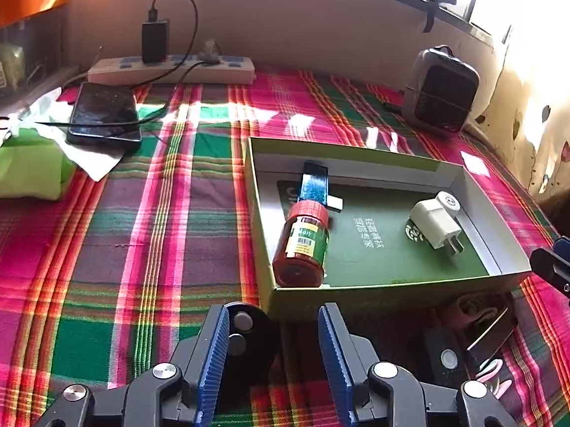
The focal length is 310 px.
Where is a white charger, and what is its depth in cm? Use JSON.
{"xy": [433, 215], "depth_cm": 23.7}
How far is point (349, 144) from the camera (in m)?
0.339
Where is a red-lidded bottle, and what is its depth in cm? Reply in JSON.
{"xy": [297, 264], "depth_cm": 16.8}
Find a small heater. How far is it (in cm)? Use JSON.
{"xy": [441, 90], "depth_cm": 37.7}
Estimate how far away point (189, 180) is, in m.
0.243
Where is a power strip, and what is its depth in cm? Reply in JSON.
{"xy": [127, 72], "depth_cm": 36.2}
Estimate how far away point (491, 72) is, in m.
0.489
